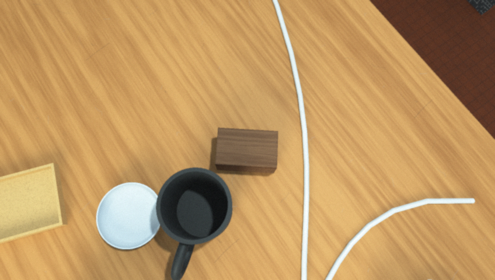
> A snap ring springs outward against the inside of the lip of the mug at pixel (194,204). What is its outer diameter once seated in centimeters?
6 cm
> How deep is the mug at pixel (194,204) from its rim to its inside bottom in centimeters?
8 cm
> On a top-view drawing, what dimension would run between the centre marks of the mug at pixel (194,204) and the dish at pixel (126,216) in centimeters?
8 cm
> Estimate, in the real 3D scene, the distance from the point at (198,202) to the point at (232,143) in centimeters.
8 cm
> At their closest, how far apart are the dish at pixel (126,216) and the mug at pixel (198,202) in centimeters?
1 cm
